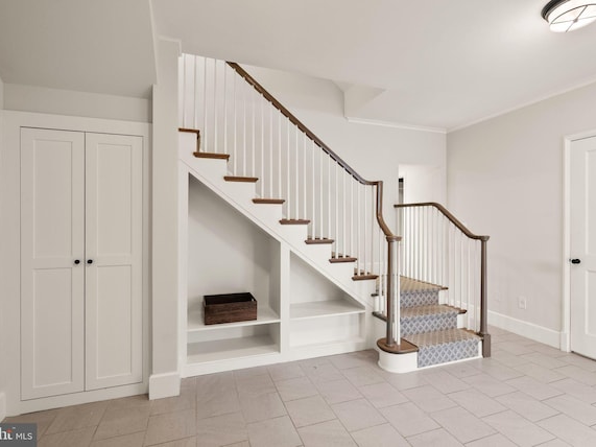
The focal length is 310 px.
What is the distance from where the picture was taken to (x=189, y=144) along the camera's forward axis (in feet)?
8.85

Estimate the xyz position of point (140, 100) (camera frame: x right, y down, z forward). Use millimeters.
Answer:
(-1253, -976, 2473)

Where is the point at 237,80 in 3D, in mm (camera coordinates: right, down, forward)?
(-712, -1678, 3660)

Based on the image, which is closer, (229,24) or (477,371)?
(229,24)

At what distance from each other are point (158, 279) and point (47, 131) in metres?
1.33

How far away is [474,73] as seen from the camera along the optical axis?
9.90 feet

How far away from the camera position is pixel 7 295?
2.18m

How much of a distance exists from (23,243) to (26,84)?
1.14 metres

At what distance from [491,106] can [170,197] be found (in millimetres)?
3863

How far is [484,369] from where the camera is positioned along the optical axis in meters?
2.89

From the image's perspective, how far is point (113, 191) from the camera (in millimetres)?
2401

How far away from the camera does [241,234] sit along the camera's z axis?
349cm

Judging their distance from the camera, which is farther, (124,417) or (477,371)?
(477,371)

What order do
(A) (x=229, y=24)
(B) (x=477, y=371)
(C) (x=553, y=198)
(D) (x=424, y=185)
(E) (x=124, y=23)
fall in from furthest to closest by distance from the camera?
(D) (x=424, y=185), (C) (x=553, y=198), (B) (x=477, y=371), (A) (x=229, y=24), (E) (x=124, y=23)

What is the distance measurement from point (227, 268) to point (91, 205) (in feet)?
4.92

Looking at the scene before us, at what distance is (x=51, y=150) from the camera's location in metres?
2.26

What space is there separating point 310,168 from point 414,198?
2.22 meters

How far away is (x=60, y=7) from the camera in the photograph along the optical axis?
5.79 feet

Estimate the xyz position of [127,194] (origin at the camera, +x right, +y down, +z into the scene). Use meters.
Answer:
(-1.33, -0.22, 2.43)

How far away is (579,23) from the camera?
6.99 ft

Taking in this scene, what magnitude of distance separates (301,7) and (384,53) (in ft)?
3.06

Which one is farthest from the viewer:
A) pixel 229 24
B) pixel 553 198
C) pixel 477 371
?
pixel 553 198

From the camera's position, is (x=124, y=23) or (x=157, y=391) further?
(x=157, y=391)
